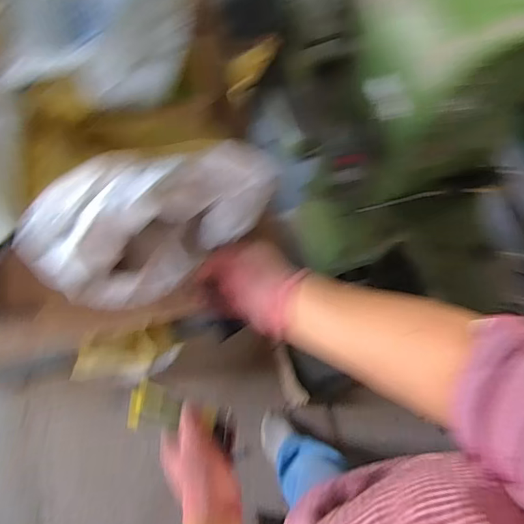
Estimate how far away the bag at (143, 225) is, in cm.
47.4
